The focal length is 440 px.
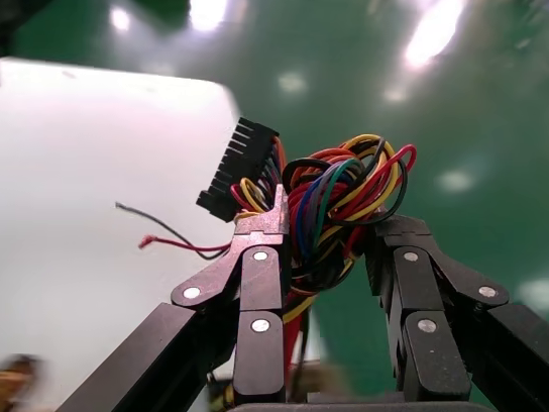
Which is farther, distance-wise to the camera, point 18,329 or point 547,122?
point 547,122

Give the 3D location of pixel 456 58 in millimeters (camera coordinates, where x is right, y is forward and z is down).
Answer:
(1432, 3347, -1162)

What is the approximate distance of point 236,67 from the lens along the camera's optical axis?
236.5cm

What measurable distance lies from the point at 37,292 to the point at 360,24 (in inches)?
123.11

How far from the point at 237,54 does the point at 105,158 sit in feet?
6.005

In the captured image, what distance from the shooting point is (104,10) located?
234.2 centimetres

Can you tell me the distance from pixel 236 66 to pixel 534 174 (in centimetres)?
187.5

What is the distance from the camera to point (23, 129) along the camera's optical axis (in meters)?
0.789

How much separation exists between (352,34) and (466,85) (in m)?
0.906

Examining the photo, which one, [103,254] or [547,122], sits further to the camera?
[547,122]

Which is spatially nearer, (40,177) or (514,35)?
(40,177)

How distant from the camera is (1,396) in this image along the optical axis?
530 millimetres

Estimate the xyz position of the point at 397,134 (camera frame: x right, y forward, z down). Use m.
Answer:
(0.680, 2.394, -0.394)

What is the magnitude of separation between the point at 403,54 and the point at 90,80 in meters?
2.674

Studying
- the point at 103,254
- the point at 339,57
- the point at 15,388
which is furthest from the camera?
the point at 339,57

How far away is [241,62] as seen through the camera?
241.1 cm

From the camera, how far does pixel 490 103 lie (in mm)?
3016

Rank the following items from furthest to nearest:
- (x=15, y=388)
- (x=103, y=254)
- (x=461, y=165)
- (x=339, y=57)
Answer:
(x=339, y=57) → (x=461, y=165) → (x=103, y=254) → (x=15, y=388)

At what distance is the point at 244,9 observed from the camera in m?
2.819

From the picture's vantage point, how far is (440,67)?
3.140 metres

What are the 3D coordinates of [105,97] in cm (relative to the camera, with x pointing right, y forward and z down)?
(-34.0, 90.2, -22.0)

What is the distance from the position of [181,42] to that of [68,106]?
1.654 m

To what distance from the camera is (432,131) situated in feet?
8.277
